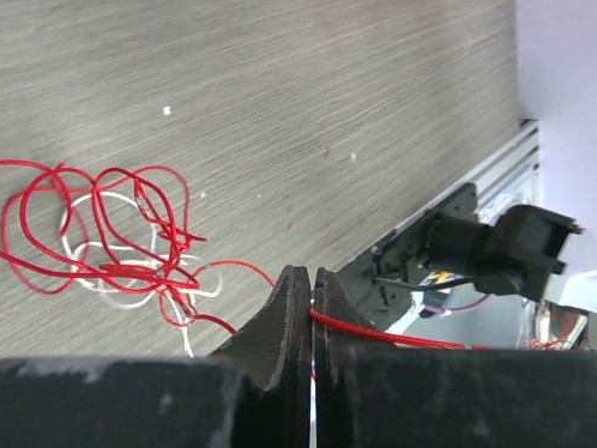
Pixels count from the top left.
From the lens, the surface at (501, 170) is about 25.3 in away.
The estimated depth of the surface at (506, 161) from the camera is 25.5 in.
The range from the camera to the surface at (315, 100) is 15.3 in.
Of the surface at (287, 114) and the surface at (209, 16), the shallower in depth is the surface at (209, 16).
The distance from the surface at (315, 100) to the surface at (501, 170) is 14.7 in.
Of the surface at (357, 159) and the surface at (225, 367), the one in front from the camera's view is the surface at (225, 367).
